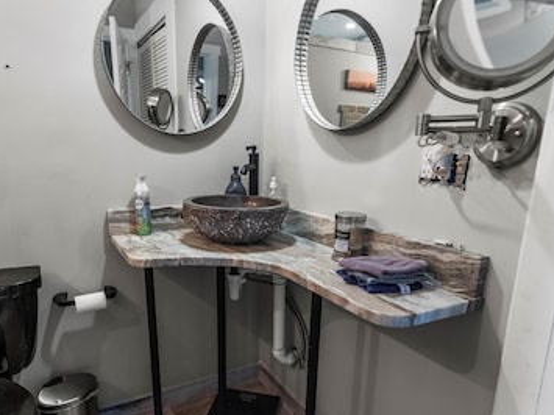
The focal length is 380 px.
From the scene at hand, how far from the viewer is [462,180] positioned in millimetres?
998

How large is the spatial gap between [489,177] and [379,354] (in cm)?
67

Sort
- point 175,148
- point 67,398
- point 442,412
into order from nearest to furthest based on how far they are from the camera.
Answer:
point 442,412, point 67,398, point 175,148

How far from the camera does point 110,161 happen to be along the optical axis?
57.7 inches

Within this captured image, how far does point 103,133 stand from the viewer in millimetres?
1442

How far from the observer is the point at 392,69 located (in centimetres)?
116

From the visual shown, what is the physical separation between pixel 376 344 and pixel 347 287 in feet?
1.46

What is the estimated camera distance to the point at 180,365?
5.69 feet

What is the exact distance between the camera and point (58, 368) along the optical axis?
1.45 metres

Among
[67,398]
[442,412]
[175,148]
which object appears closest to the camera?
[442,412]

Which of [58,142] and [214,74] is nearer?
[58,142]

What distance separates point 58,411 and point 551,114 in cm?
166

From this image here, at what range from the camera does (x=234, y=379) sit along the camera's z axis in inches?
74.5

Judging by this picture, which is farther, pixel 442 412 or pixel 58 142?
pixel 58 142

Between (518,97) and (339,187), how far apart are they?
610 mm

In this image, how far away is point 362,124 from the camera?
1.25 meters

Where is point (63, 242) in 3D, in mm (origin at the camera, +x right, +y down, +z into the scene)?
(-830, 139, 1408)

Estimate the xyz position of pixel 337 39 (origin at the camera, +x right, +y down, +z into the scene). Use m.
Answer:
(0.19, -0.55, 1.38)

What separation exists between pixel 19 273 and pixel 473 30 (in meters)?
1.44

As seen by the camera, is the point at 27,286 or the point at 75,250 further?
the point at 75,250

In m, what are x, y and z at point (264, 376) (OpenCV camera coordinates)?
(-0.07, 0.89, 1.93)

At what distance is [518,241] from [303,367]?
1.07 m

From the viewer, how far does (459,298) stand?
0.96 m
